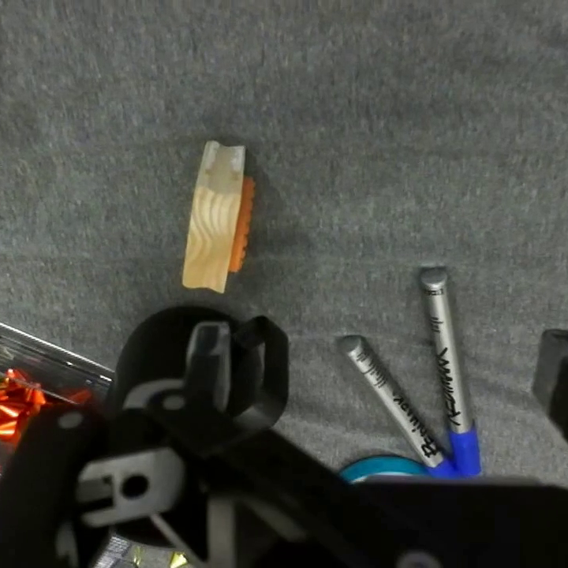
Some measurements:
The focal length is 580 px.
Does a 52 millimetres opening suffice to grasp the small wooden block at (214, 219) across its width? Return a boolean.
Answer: true
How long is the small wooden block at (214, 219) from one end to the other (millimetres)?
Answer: 68 millimetres
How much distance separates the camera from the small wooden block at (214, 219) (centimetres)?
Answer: 24.5 centimetres
